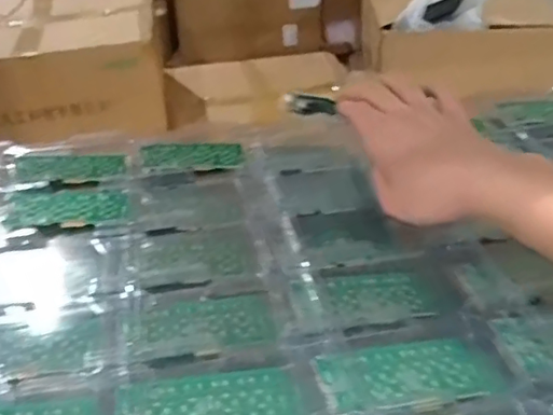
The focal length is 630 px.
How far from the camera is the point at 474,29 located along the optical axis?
1763mm

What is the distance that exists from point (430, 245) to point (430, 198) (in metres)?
0.08

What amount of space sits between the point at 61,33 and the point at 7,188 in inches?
43.17

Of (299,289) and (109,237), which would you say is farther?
(109,237)

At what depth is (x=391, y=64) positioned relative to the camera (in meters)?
1.83

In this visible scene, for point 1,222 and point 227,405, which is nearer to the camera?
point 227,405

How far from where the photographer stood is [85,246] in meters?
0.47

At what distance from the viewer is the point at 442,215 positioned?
395 millimetres

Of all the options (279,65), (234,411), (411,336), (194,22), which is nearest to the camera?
(234,411)

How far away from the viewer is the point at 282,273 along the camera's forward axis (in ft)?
1.45

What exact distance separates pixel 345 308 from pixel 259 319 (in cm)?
5.7

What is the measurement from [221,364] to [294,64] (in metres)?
1.71

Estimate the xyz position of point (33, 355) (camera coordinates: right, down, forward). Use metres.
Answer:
(-0.148, 0.090, 0.388)

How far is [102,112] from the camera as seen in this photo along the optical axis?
1.52 meters

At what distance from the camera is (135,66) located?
1489mm

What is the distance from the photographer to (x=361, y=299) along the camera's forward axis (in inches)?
16.68

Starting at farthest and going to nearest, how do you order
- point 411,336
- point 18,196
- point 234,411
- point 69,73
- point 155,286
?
point 69,73
point 18,196
point 155,286
point 411,336
point 234,411

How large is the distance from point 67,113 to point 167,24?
0.89 m

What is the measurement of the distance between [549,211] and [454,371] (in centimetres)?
11.0

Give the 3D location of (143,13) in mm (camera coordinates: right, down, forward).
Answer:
(-332, -486, 1608)

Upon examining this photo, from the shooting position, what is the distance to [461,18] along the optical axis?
1763 millimetres

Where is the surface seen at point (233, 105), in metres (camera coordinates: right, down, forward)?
(-0.123, -0.293, 1.824)
